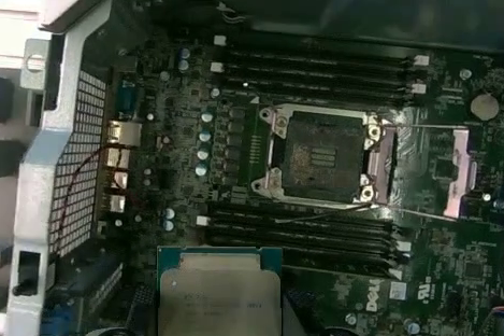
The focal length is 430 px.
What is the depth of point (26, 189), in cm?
19.0
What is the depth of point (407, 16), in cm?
26.5
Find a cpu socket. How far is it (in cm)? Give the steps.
Position in the image: (330, 156)
Edge pixels: (268, 151), (391, 164)
Size in pixels = √((391 − 268)² + (164 − 151)²) = 124 px
True size ≈ 9.3 cm
Depth = focal length × true size ÷ size in pixels = 430 × 9.3 ÷ 124 = 32.3 cm
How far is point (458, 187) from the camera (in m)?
0.267
